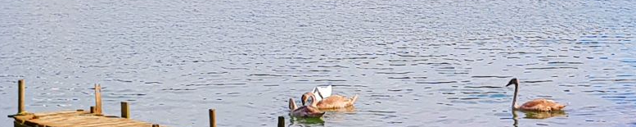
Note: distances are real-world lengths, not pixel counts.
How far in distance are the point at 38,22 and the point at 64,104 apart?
700 inches

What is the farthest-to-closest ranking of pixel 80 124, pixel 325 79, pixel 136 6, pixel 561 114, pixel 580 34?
pixel 136 6 > pixel 580 34 > pixel 325 79 > pixel 561 114 > pixel 80 124

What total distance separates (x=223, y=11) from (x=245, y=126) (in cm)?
2507

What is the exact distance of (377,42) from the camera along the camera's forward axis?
4193cm

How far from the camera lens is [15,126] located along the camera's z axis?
2554 cm

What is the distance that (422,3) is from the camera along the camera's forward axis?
178 feet

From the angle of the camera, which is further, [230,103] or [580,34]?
[580,34]

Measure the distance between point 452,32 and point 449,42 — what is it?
2880mm

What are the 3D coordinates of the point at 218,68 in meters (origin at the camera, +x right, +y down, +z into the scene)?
(-2.74, 0.14, 36.89)

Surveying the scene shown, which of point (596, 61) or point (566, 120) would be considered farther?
point (596, 61)

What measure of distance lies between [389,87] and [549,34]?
41.4ft

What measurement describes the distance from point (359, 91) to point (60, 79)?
8.23m

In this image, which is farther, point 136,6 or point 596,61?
point 136,6

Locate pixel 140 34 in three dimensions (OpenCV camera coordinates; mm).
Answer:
(-5977, -991, 45132)

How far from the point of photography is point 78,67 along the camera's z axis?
122ft

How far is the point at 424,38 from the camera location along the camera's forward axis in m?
42.7

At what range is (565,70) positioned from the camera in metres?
35.6

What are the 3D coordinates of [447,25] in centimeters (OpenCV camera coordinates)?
(455, -133, 4638)

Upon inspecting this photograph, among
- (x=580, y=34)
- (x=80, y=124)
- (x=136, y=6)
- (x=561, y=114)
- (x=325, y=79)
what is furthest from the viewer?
(x=136, y=6)

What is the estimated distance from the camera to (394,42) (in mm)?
41857

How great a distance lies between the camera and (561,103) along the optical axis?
97.6 feet

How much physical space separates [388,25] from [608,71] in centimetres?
1267

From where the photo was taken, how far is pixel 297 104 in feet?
100.0
